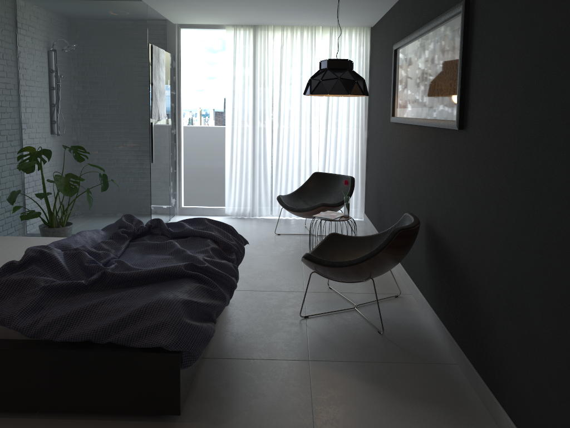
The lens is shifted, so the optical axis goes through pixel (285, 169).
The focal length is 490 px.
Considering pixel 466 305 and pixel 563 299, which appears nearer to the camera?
pixel 563 299

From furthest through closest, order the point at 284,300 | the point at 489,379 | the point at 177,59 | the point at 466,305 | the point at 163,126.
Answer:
the point at 177,59 → the point at 163,126 → the point at 284,300 → the point at 466,305 → the point at 489,379

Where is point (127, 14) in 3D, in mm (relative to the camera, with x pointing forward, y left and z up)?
(5148, 1646, 1630)

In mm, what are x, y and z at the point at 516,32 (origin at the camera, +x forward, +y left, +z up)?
(2182, -1027, 612)

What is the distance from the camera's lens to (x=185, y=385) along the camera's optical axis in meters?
2.33

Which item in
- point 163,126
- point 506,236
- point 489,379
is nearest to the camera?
point 506,236

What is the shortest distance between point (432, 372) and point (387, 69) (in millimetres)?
3257

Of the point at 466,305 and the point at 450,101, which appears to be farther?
the point at 450,101

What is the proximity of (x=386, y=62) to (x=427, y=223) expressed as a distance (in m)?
2.25

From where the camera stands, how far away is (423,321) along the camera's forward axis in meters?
3.40

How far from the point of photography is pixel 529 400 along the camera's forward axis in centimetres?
200

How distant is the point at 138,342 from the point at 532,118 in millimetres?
1966

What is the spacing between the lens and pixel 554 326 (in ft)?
5.99

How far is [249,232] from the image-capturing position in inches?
226

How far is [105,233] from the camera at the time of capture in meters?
3.46

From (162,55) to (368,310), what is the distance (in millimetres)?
3784

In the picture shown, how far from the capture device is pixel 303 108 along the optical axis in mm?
6399

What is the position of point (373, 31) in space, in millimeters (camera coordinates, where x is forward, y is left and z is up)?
(6053, -1093, 1704)

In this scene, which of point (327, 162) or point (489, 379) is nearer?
point (489, 379)

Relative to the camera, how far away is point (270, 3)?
16.1 ft

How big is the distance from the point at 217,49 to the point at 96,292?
4480mm

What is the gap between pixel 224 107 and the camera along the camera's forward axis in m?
6.50

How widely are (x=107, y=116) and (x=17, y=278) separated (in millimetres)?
3131
